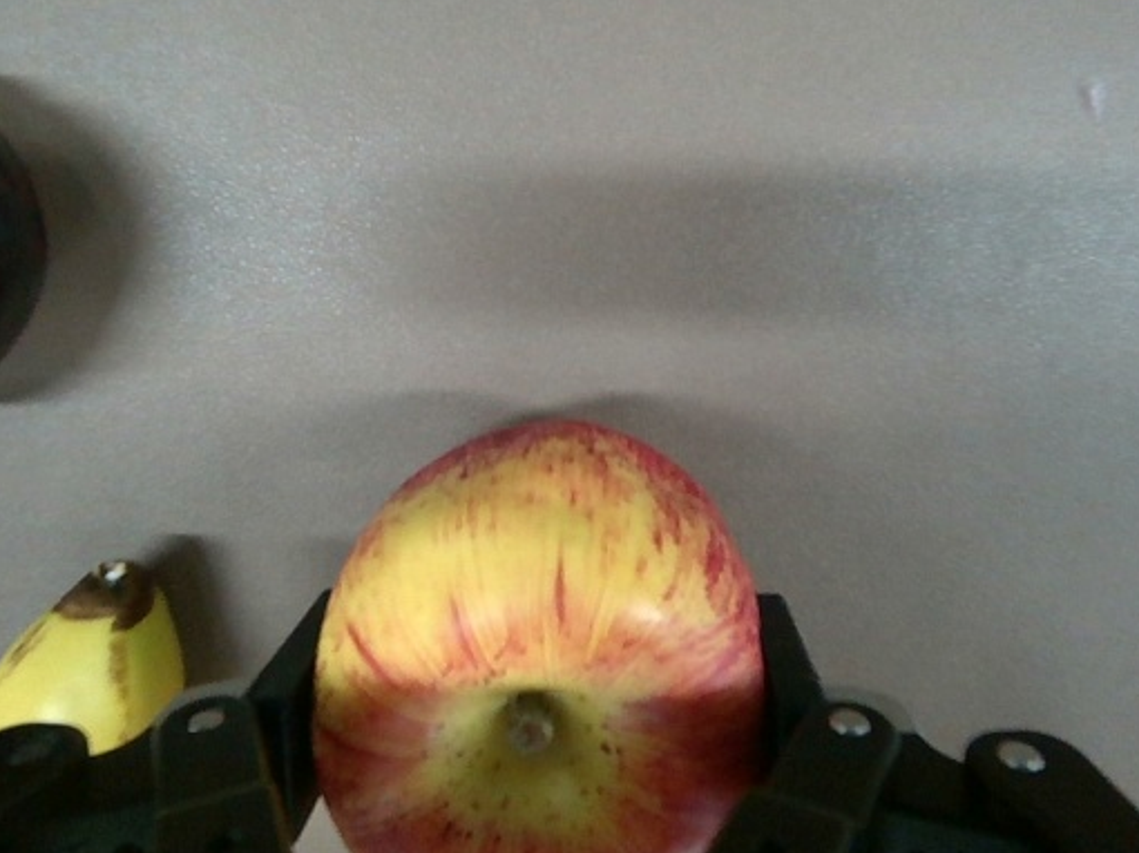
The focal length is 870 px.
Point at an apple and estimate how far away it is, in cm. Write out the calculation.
Pixel: (541, 650)
Endpoints: (320, 638), (758, 638)
Apparent span = 758 − 320 = 438 px
True span ≈ 6.2 cm
Distance = focal length × true span / apparent span = 870 × 6.2 / 438 = 12.3 cm
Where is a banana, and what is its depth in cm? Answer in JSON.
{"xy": [94, 666], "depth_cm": 15.1}
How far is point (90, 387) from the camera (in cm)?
17.4
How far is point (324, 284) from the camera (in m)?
0.175
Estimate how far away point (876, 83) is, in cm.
17.8
